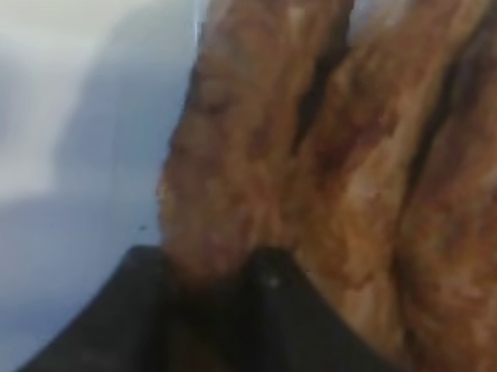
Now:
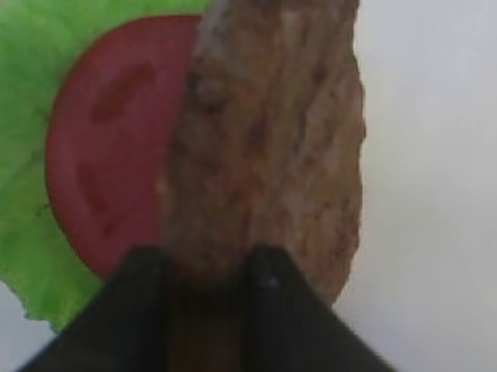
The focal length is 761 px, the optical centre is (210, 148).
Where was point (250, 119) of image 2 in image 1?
moved
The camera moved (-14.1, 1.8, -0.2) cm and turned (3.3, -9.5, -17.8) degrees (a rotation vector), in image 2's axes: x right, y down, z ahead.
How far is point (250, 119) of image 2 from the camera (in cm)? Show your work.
Match in image 1: it moved, so can't triangulate
Depth by eye ≈ 11.2 cm
